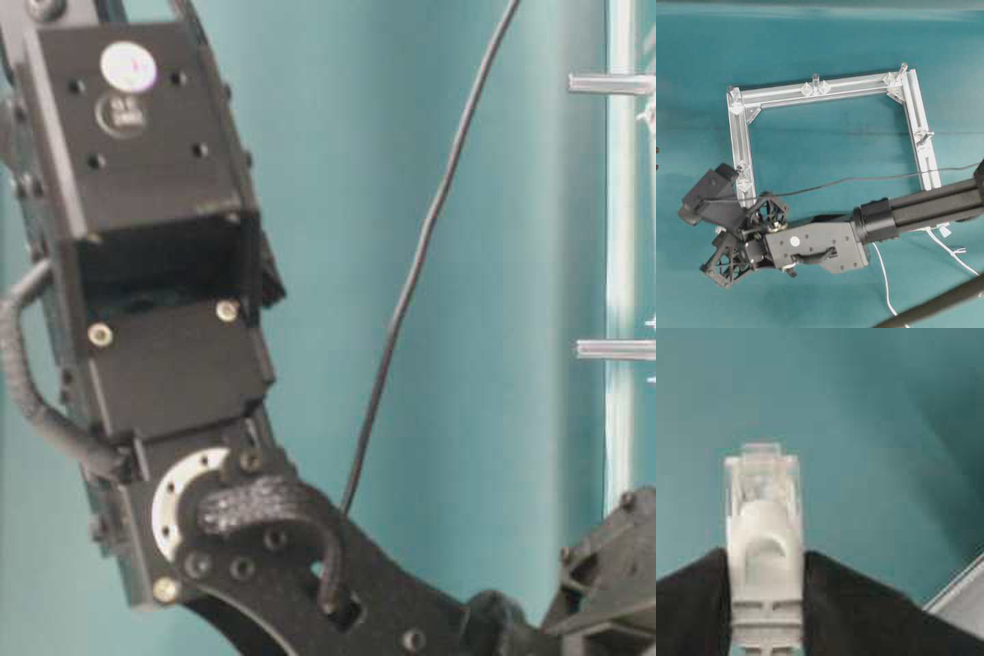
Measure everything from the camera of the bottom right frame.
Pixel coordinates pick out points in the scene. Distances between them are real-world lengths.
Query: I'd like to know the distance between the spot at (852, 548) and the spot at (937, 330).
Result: Roughly 0.05 m
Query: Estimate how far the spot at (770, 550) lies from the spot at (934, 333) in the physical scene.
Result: Roughly 0.08 m
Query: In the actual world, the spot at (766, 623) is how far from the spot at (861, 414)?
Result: Roughly 0.07 m
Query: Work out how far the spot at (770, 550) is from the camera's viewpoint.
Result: Roughly 0.15 m
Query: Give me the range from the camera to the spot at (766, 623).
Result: Roughly 0.15 m
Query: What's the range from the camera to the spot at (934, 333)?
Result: Roughly 0.22 m
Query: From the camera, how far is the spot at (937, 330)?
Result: Roughly 0.22 m
